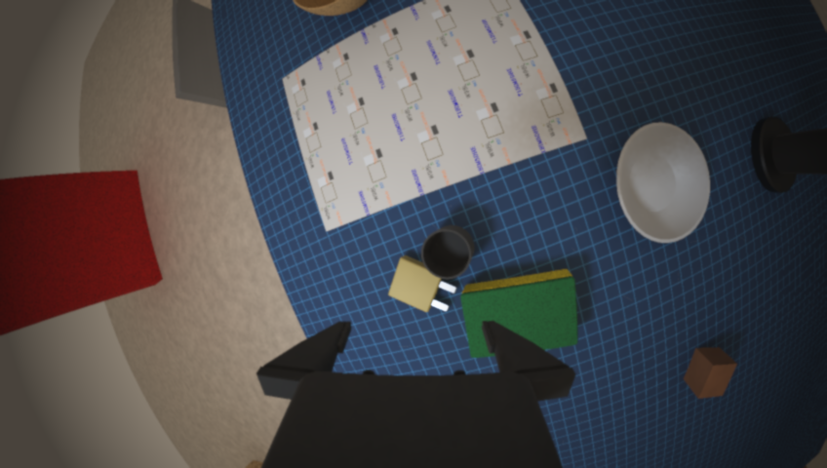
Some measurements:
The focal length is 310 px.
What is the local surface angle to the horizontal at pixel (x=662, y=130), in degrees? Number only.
63
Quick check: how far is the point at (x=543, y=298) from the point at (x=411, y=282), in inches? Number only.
5
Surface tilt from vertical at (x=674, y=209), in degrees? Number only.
51
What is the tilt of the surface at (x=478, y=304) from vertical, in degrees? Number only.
90
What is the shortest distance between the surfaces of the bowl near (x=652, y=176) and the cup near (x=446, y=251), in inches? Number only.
6
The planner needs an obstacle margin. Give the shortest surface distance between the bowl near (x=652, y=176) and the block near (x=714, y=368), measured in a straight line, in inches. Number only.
6
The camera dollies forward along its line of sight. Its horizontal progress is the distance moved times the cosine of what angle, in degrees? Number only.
71
